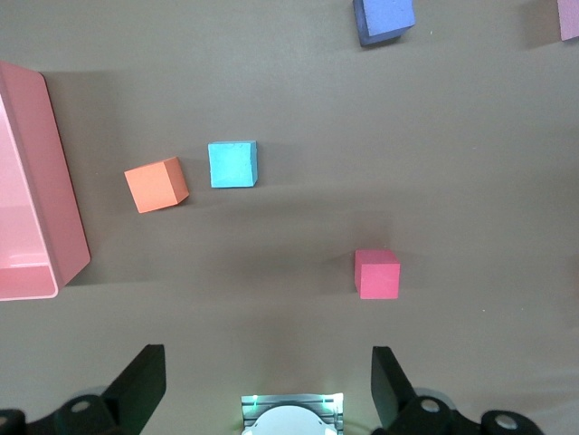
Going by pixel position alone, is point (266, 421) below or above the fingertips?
below
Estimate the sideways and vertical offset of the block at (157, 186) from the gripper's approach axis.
left: 179 millimeters and up: 83 millimeters
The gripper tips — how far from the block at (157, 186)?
roughly 389 millimeters
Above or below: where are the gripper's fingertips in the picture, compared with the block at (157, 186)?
below
